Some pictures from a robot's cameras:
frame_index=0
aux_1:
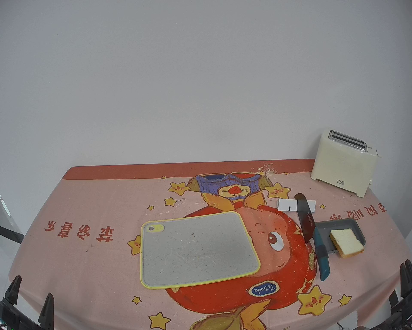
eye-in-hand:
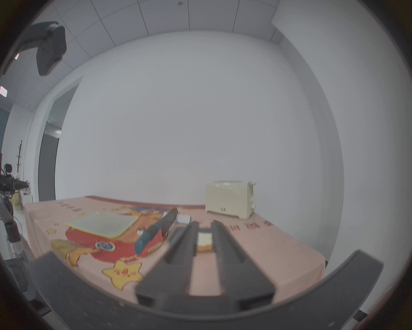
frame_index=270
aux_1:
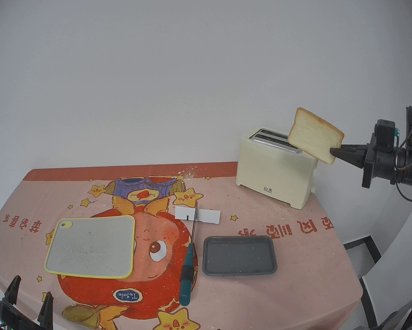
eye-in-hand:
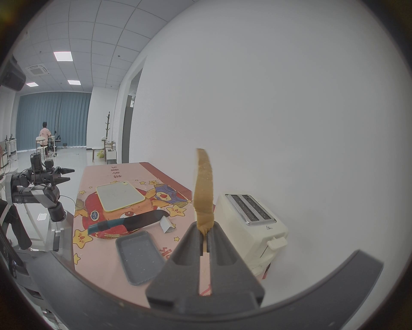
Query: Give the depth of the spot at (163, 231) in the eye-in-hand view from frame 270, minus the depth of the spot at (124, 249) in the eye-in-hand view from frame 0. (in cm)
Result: 14.4 cm
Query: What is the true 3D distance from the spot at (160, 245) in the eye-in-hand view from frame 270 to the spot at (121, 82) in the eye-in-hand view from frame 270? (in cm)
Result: 488.5 cm
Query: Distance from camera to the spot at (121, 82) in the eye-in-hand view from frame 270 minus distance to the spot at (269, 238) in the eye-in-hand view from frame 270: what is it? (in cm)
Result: 255.5 cm
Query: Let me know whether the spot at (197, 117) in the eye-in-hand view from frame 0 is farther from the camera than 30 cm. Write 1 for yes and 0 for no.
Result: 1
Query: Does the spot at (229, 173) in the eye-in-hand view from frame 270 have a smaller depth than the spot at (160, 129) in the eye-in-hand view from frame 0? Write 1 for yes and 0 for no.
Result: 1
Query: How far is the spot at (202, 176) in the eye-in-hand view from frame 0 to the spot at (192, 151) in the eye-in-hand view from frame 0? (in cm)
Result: 17.5 cm
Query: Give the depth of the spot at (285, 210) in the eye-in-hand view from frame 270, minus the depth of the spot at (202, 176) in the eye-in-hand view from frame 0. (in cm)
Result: -36.1 cm
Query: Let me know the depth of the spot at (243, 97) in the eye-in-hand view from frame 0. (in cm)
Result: 76.9 cm
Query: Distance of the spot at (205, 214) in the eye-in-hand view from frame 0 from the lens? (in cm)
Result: 50.8 cm
